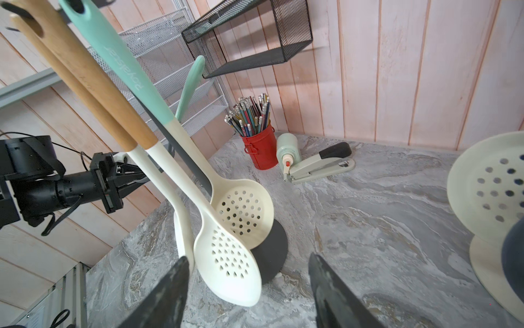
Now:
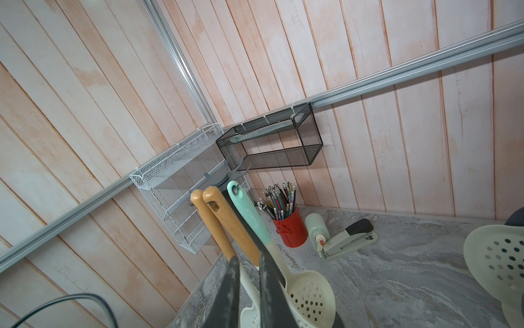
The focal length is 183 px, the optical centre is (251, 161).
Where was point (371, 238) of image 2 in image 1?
[346, 165]
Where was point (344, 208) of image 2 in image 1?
[328, 136]
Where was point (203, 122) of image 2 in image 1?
[172, 10]
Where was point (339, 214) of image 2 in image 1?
[320, 141]
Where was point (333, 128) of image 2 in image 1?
[331, 19]
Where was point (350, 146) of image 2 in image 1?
[350, 48]
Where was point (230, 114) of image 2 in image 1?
[207, 1]
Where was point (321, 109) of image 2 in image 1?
out of view
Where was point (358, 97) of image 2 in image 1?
out of view
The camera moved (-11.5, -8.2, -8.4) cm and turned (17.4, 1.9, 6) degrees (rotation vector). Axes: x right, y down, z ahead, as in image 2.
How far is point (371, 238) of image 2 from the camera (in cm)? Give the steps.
In image 1: (346, 165)
Lens distortion: small, but non-square pixels can throw off triangulation
Depth: about 51.4 cm
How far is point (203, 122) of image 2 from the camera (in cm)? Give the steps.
In image 1: (172, 10)
Lens distortion: small, but non-square pixels can throw off triangulation
Depth: about 82.8 cm
